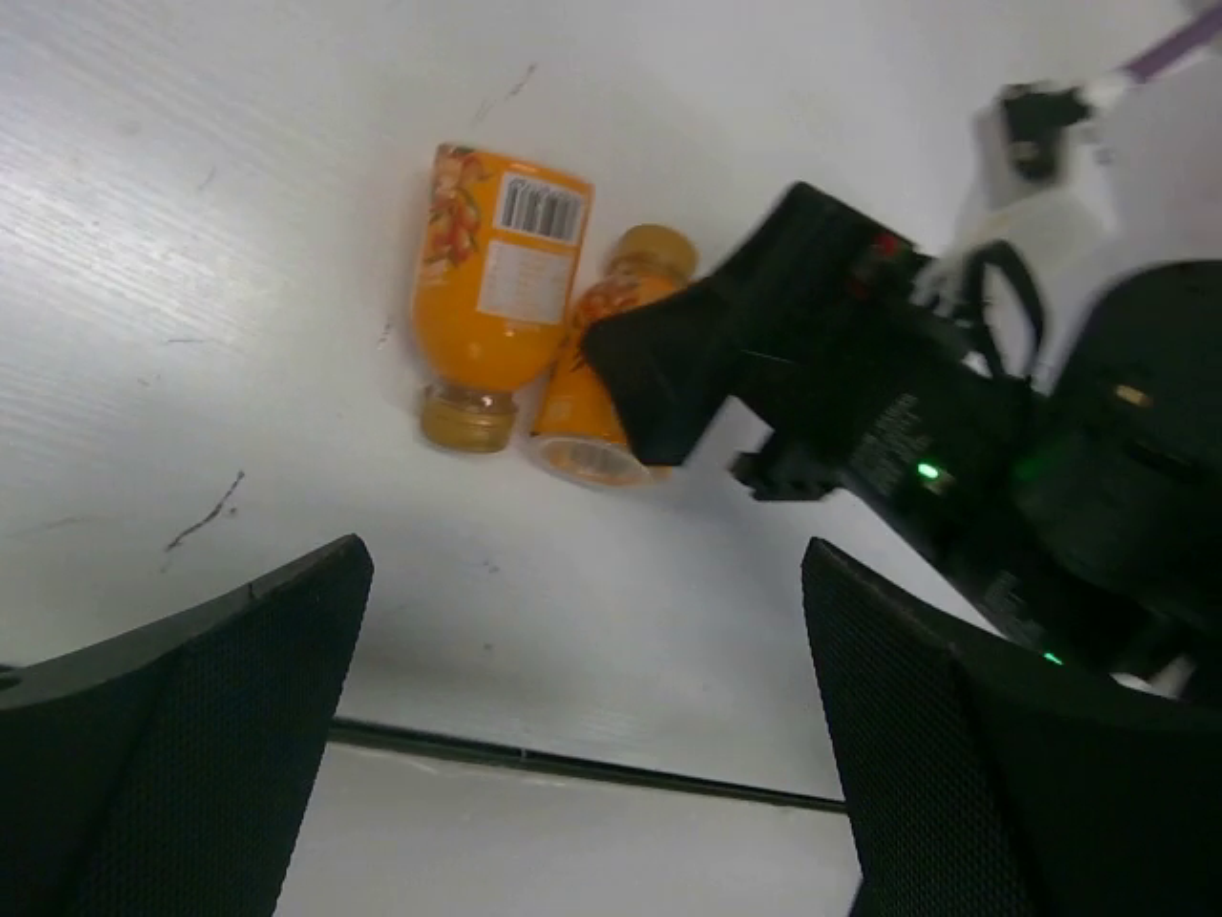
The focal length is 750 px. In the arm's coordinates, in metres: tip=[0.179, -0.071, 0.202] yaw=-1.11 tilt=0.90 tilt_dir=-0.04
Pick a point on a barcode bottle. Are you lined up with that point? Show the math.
Barcode bottle: at (493, 287)
Going straight down, the gripper lands at: (361, 453)
Offset right in the picture ≈ 0.036 m
Offset up in the picture ≈ 0.065 m
Picture right, in the arm's axes = (cos(yaw), sin(yaw)) = (cos(-1.11), sin(-1.11)) = (0.445, -0.896)
Picture up, in the arm's axes = (-sin(yaw), cos(yaw)) = (0.896, 0.445)
Move = offset right × picture right + offset up × picture up = 0.036 × (0.445, -0.896) + 0.065 × (0.896, 0.445) = (0.074, -0.003) m
New position = tip + move = (0.179, -0.071) + (0.074, -0.003) = (0.253, -0.074) m
Length of the move = √(0.074² + (-0.003)²) = 0.074 m
Lined up (within 0.02 m)? 0.074 ≥ 0.02, so no
